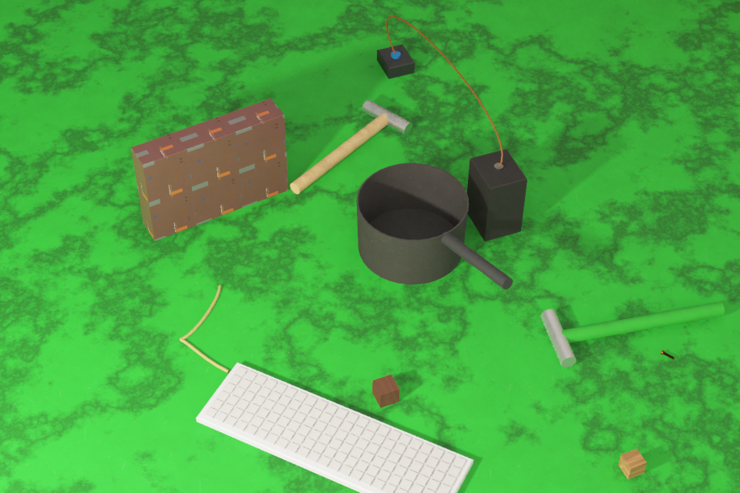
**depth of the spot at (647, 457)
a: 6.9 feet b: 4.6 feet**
a

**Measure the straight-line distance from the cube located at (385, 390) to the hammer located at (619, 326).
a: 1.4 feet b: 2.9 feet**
a

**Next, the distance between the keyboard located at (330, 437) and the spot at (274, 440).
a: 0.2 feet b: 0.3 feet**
b

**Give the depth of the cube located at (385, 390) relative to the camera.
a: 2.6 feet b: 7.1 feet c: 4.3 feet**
b

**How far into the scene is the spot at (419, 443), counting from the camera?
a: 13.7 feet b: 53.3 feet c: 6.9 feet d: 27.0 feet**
c

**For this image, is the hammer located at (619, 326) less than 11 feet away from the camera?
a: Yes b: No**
a

